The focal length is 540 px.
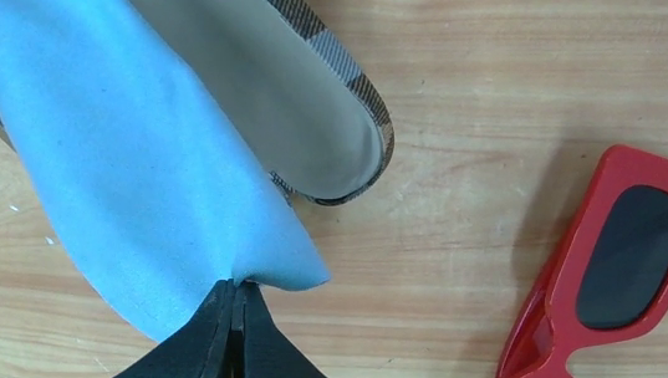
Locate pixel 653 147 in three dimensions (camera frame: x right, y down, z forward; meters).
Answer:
(0.111, -0.014, 0.206)

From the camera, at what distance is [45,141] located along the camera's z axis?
0.149 m

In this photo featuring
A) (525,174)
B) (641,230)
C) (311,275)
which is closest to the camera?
(311,275)

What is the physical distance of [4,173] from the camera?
0.701ft

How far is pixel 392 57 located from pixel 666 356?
6.07 inches

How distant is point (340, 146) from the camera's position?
7.17 inches

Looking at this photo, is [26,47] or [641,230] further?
[641,230]

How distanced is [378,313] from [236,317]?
0.115 metres

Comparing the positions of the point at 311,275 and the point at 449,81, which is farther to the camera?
the point at 449,81

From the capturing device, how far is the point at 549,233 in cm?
21.2

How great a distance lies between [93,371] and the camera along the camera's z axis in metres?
0.227

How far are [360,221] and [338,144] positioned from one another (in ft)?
0.138

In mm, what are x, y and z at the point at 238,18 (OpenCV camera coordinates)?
(-34, -59, 186)

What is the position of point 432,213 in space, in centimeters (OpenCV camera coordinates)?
(3.7, 1.0, 21.2)

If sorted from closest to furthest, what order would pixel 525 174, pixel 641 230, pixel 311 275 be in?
pixel 311 275
pixel 641 230
pixel 525 174

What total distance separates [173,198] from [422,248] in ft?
0.342

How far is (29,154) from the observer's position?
151mm

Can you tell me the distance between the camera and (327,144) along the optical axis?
0.185 metres

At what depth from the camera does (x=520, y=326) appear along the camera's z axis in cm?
21.4

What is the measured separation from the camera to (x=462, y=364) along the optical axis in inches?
8.70

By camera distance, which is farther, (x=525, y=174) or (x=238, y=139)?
(x=525, y=174)

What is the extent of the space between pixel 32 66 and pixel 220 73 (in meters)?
0.067

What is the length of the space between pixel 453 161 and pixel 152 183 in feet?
0.369
